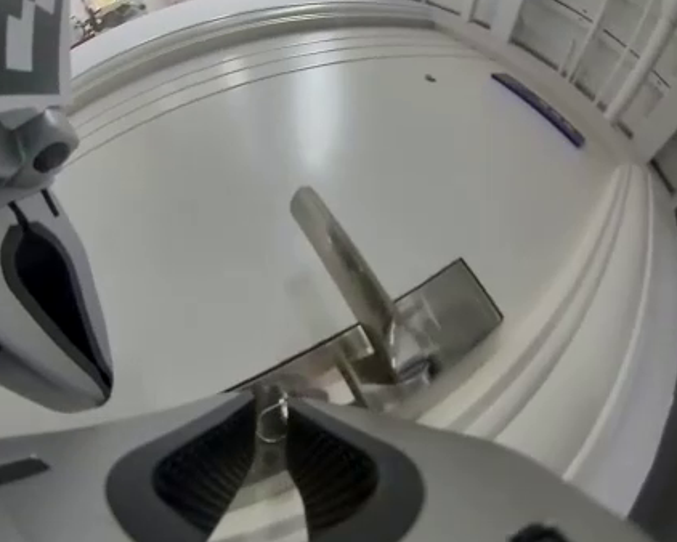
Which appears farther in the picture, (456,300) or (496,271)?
(496,271)

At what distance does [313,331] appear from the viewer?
189mm

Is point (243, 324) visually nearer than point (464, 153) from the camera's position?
Yes

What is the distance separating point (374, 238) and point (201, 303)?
17.0 centimetres

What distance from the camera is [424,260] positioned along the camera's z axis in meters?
0.231

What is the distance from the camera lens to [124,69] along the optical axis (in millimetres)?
314

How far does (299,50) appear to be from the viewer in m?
0.427

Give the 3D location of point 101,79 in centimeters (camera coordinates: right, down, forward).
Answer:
(-51.2, -46.9, 29.4)

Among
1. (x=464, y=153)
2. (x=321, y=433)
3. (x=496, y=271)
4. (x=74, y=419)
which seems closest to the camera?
(x=321, y=433)

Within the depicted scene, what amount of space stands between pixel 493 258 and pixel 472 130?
23.9 cm

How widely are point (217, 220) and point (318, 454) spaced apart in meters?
0.217

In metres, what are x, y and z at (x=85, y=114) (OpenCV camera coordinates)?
(-0.521, -0.360, 0.282)

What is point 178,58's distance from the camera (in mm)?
379

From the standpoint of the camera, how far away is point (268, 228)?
222 millimetres

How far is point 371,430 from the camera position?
7.3 centimetres

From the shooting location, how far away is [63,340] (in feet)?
0.186

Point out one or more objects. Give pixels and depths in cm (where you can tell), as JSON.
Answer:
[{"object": "lever handle", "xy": [347, 278], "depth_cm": 14.0}, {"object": "key", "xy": [275, 419]}]

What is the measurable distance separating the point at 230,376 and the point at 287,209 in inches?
6.47
